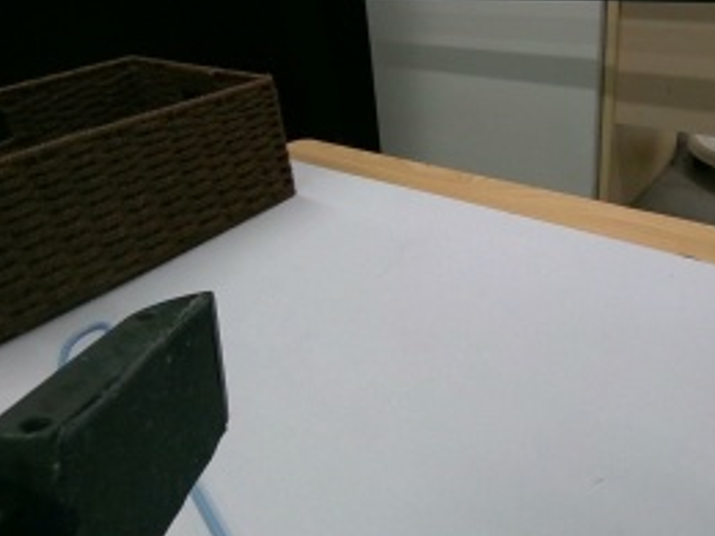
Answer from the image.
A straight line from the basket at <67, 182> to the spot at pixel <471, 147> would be 137.5 centimetres long.
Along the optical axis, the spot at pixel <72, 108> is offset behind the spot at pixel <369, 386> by 33.9 centimetres.
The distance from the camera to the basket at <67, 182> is 46.8 centimetres.
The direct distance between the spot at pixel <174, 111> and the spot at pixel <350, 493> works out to 34.9 centimetres.
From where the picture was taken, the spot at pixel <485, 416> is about 32.3 centimetres away.
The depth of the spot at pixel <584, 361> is 34.4 centimetres.
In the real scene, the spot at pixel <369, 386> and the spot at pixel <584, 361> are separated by 13.0 centimetres, point to point.
